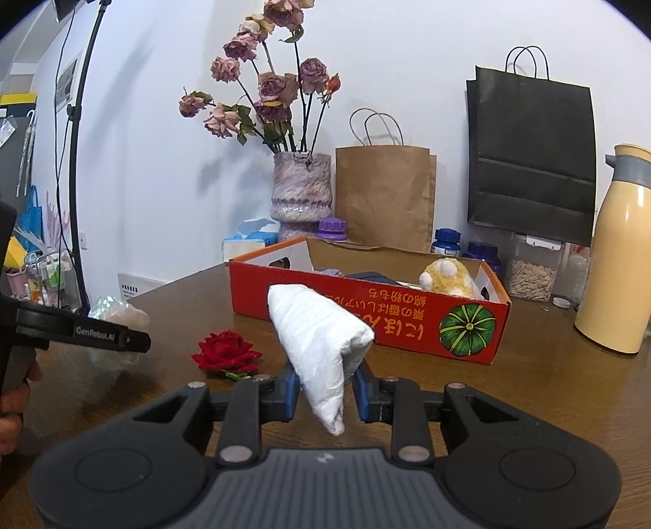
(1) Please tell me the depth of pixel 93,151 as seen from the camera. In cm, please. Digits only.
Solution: 97.1
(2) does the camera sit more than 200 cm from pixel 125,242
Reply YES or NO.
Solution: NO
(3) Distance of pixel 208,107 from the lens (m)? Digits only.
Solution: 0.723
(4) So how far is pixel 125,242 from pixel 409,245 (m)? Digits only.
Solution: 1.080
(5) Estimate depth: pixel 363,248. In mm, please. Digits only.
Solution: 523
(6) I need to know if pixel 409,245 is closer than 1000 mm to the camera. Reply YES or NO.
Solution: YES
